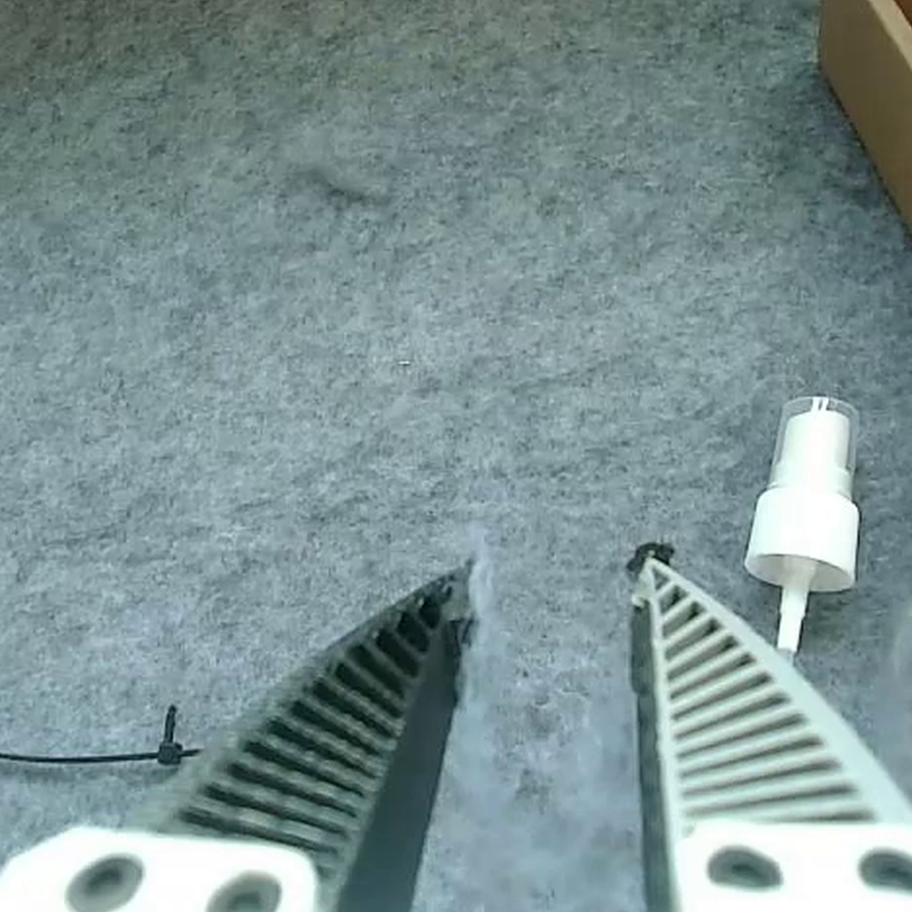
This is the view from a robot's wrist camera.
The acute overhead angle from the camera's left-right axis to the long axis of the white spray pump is 76°.
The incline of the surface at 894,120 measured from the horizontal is 88°.
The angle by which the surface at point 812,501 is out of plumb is 70°.
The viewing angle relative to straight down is 28°.
